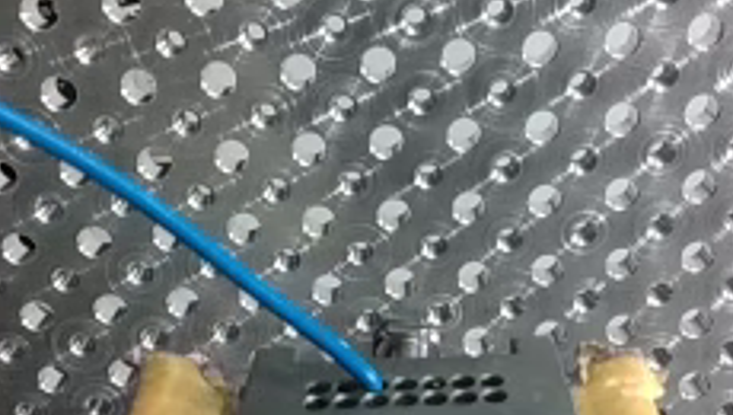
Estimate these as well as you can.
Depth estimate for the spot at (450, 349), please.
Close to 270 mm.
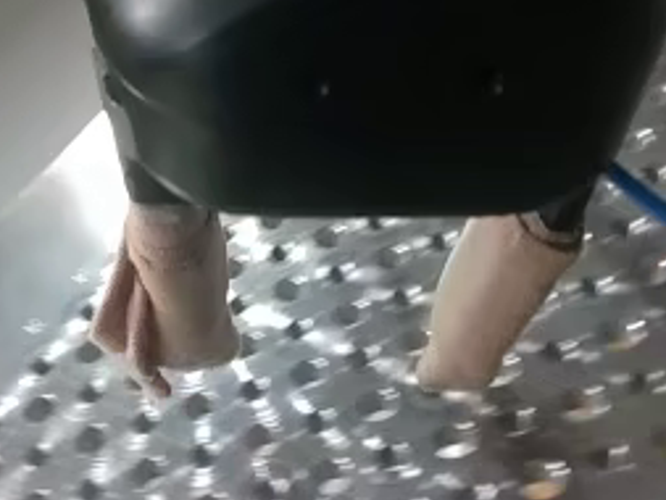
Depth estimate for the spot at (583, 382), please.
Close to 178 mm.
